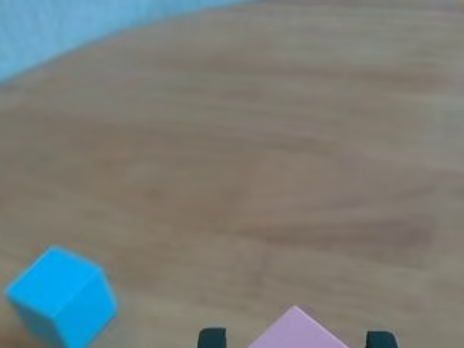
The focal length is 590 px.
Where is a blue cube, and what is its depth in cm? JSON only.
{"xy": [64, 300], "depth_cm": 24.4}
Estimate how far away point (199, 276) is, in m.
0.286
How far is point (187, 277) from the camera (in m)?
0.286
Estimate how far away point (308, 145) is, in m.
0.356
